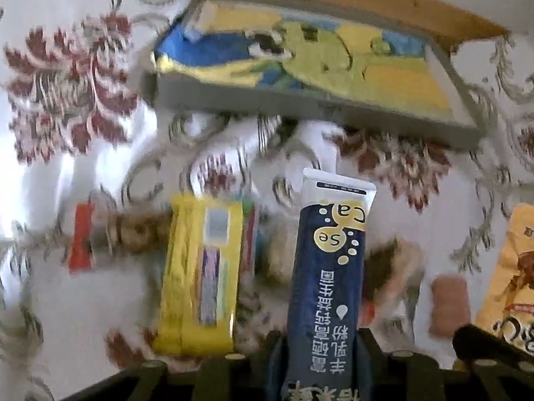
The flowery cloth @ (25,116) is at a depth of 9.4 inches.
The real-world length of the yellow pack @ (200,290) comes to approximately 4.2 inches.
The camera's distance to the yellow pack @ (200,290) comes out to 9.5 inches.
